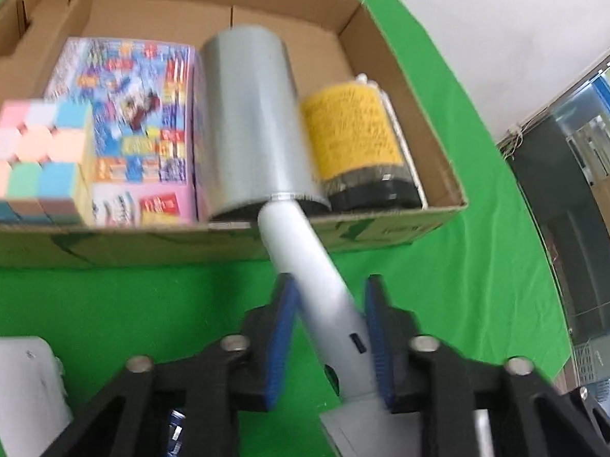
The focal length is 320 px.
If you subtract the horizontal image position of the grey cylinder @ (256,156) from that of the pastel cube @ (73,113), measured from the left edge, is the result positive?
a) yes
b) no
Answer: b
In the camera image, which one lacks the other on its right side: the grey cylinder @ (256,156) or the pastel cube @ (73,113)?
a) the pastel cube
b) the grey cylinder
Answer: b
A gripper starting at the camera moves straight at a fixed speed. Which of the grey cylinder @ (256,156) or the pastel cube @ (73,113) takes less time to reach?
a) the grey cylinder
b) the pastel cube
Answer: b
